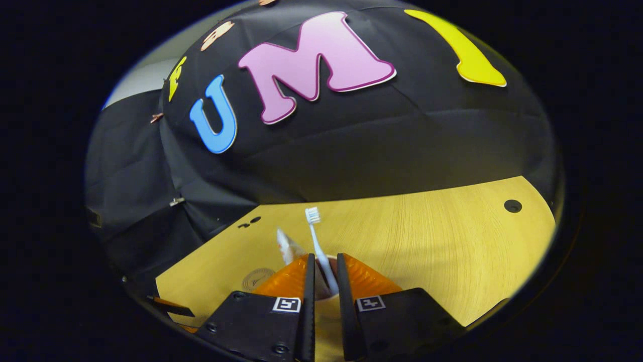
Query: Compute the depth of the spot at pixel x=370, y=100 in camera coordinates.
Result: 28.2 cm
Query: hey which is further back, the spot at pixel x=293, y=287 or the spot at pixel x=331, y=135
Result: the spot at pixel x=331, y=135
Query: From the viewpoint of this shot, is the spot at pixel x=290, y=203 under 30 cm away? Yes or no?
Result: no
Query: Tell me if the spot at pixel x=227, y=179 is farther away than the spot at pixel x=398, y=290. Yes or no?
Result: yes
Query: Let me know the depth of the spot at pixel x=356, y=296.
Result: 7.1 cm
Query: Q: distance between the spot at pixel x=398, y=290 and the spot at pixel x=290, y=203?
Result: 59.3 cm
